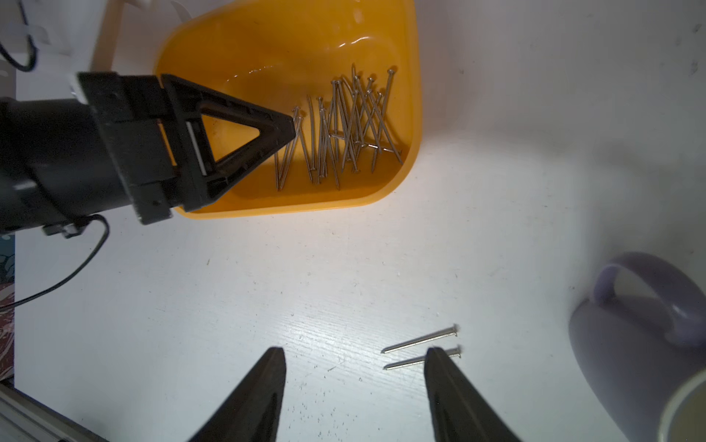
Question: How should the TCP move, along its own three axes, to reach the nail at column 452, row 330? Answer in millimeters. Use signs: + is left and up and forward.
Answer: [-88, -97, 97]

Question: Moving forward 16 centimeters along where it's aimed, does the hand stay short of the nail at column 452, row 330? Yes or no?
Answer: No.

